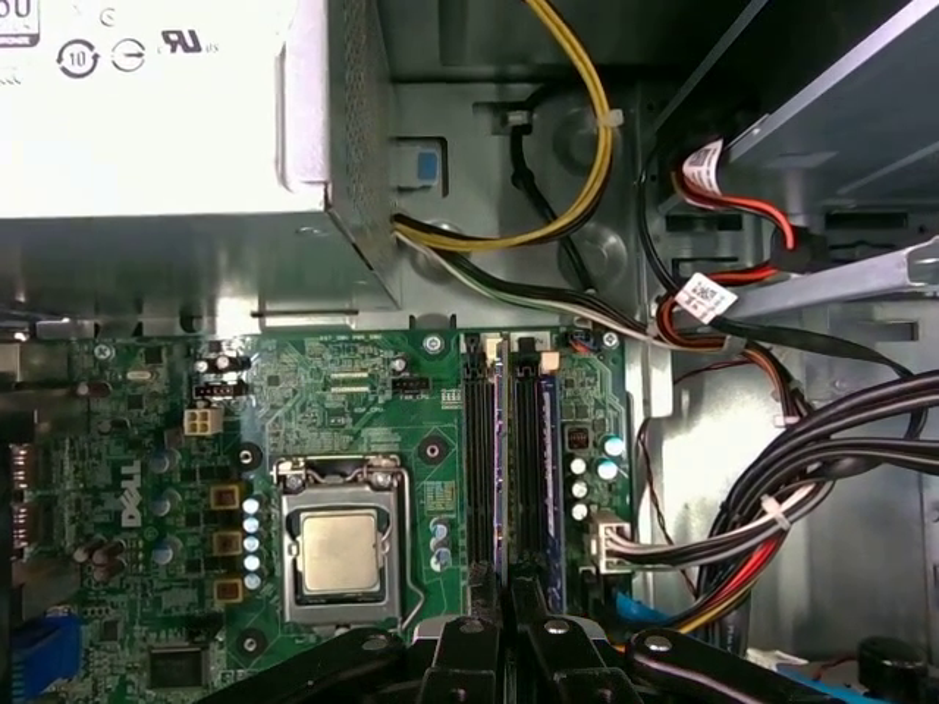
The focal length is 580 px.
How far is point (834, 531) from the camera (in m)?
0.261
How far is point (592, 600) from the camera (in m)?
0.233
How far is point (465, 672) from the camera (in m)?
0.088
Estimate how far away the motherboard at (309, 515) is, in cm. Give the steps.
Real span ≈ 23.6 cm
Opposite edges: (45, 523), (630, 507)
Apparent span = √((630 − 45)² + (523 − 507)²) = 585 px
Distance = focal length × real span ÷ apparent span = 580 × 23.6 ÷ 585 = 23.4 cm
